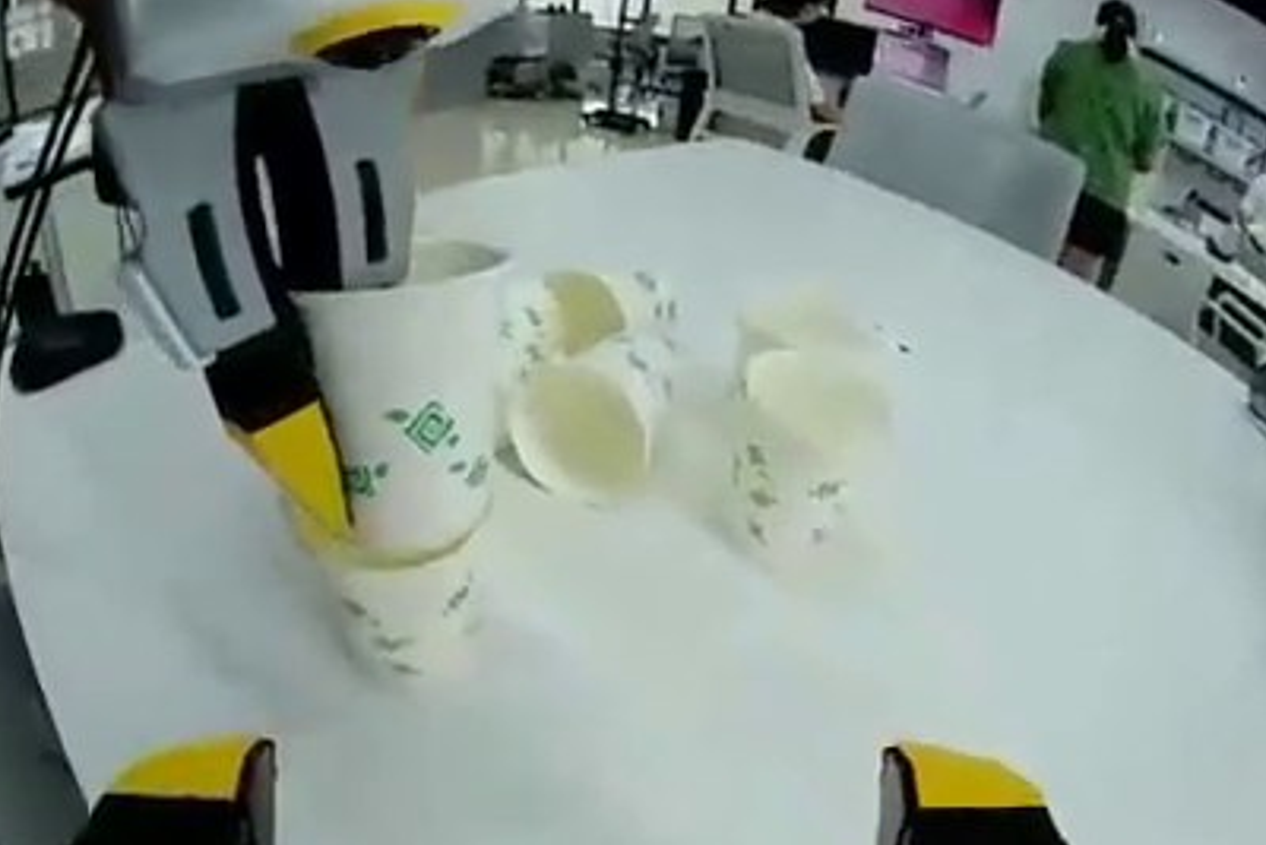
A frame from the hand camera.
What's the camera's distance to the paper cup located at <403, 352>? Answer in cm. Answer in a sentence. In camera coordinates, the paper cup located at <403, 352> has a depth of 16.1 centimetres.
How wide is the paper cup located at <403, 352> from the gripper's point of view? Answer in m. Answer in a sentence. In reality, the paper cup located at <403, 352> is 0.046 metres wide.
